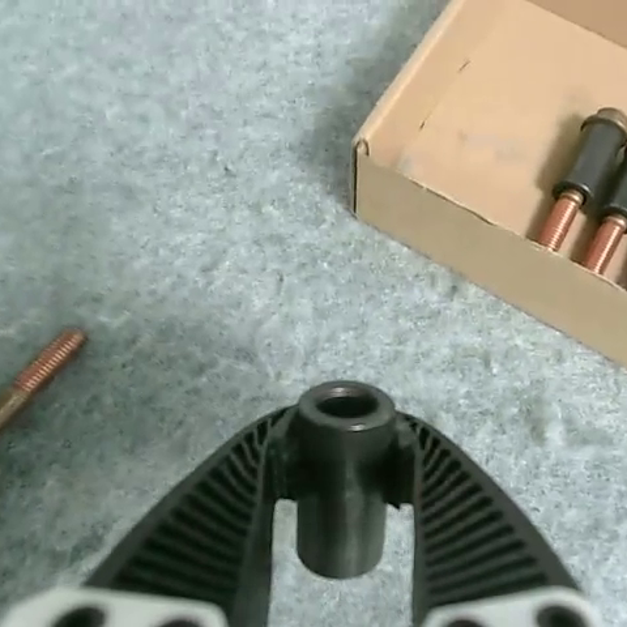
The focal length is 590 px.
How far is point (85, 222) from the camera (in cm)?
23.9
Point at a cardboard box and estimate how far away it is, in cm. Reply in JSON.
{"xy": [519, 277], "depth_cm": 21.4}
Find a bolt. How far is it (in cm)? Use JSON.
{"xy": [9, 399], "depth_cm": 20.5}
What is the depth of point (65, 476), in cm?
20.5
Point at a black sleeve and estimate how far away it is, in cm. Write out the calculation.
Pixel: (338, 487)
Edges: (343, 579), (349, 382)
Size in the image = sqrt((349 - 343)**2 + (579 - 382)**2) = 197 px
True size ~ 4.1 cm
Distance from the camera = focal length * true size / size in the image = 590 * 4.1 / 197 = 12.3 cm
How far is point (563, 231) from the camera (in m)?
0.24
